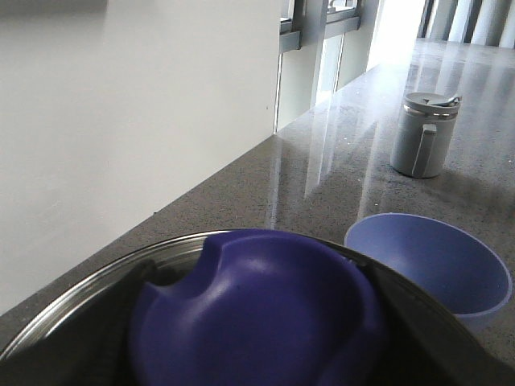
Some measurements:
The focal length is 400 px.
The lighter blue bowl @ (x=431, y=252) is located 15.2 in from the end effector's fingertips.
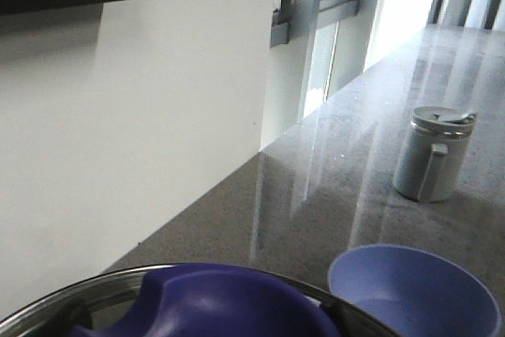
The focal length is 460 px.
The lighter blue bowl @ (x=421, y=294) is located 17.2 in from the end effector's fingertips.
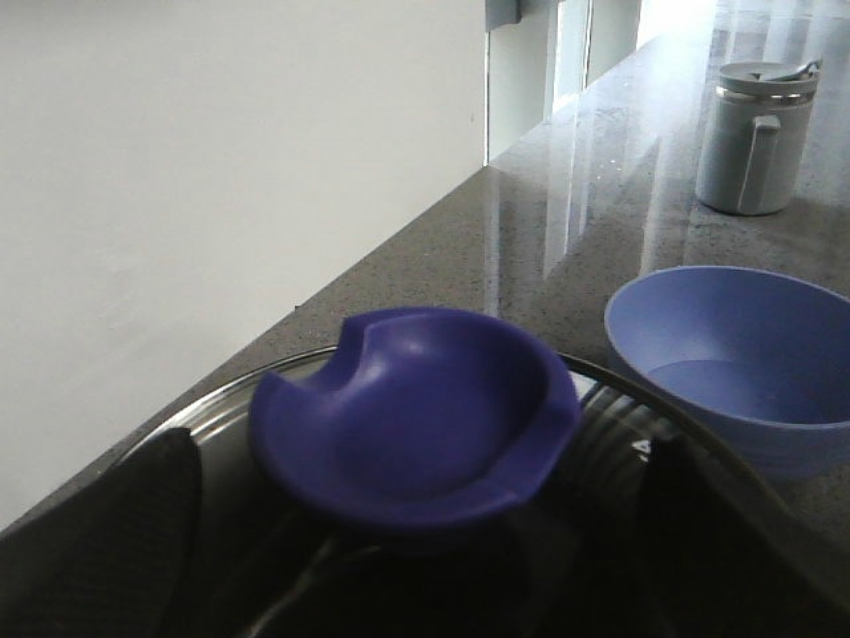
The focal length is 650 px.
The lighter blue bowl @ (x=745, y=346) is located 14.4 in from the end effector's fingertips.
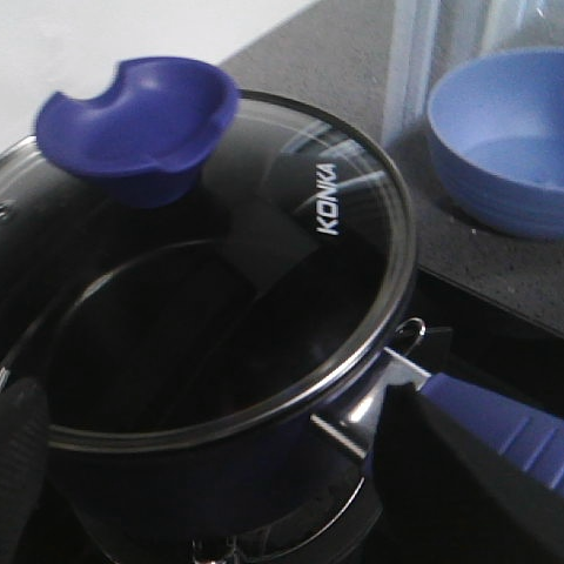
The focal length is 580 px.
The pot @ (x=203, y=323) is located 2.1 in from the end effector's fingertips.
